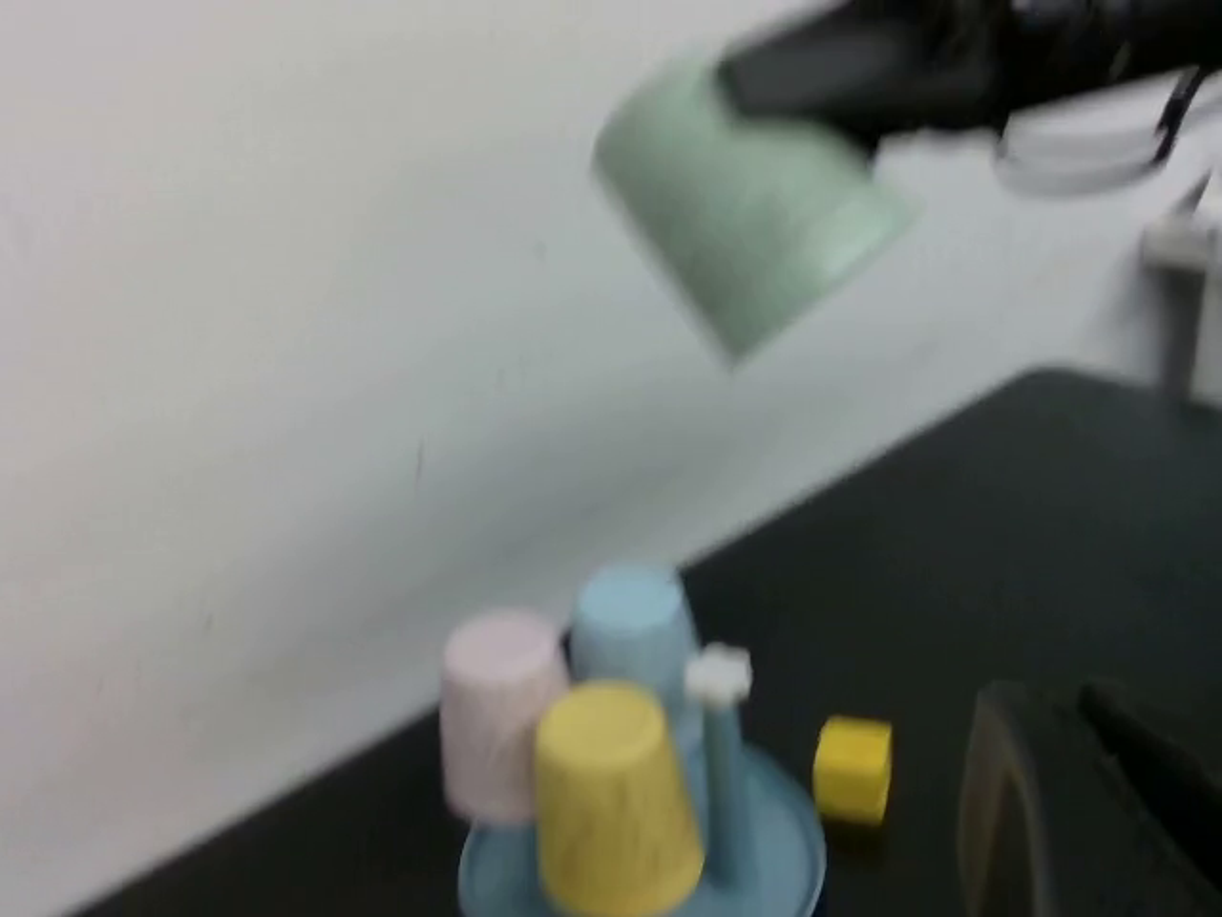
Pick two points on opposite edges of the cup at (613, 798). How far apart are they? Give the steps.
Actual size ≈ 6.7 cm
Endpoints: (538, 802), (687, 796)
Apparent size = sqrt((687 - 538)^2 + (802 - 796)^2) = 149 px
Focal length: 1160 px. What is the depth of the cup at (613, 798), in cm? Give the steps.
Depth = focal length * actual size / apparent size = 1160 * 6.7 / 149 = 52.2 cm
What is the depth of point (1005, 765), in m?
0.103
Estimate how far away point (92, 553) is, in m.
0.572
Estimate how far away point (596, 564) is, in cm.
81.9
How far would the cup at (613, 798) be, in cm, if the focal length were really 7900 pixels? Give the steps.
Depth = focal length * actual size / apparent size = 7900 * 6.7 / 149 = 355.2 cm
